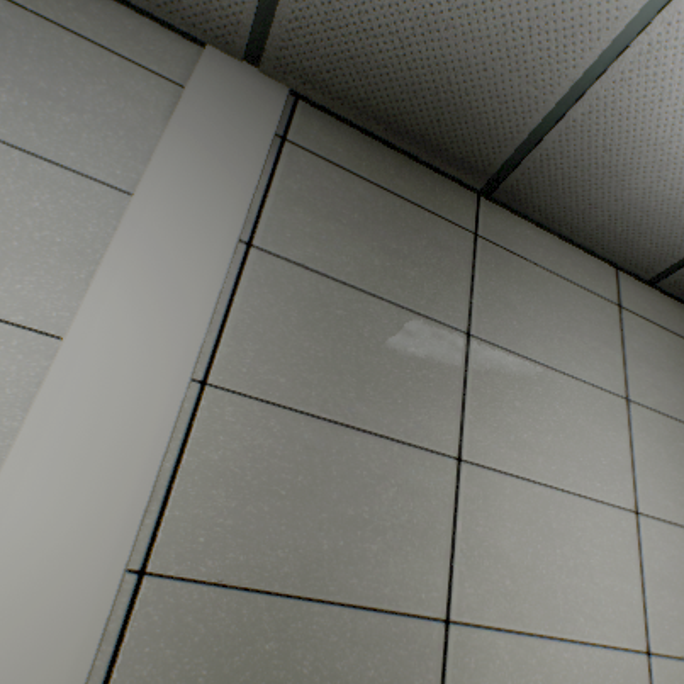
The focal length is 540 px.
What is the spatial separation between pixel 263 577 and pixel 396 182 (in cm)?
150

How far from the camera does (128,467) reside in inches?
52.7

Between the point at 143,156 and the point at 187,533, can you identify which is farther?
the point at 143,156

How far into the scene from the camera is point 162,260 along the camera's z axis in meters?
1.60

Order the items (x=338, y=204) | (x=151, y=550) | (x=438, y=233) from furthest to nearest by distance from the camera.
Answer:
(x=438, y=233) → (x=338, y=204) → (x=151, y=550)

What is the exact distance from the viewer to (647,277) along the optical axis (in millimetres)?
2488

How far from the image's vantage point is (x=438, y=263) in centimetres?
205

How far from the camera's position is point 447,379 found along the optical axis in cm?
183

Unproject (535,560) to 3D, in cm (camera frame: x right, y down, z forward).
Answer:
(64, 72, 165)

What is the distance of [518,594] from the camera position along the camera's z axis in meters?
1.58

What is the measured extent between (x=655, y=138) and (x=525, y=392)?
1.05 m

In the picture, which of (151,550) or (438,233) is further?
(438,233)

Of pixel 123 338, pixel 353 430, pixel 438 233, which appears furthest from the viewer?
pixel 438 233

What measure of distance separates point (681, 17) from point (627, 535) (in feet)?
5.62

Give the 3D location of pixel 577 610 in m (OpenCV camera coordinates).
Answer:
(0.78, 0.88, 1.63)

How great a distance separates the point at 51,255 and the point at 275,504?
0.86m

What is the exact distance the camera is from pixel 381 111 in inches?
81.7

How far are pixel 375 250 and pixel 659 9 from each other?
1132mm

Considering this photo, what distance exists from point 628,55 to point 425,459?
1.45 m

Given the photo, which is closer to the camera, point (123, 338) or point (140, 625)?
point (140, 625)

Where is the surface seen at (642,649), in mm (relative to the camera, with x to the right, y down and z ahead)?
(1025, 1050, 1652)

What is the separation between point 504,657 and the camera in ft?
4.85

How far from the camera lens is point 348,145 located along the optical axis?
2134 mm
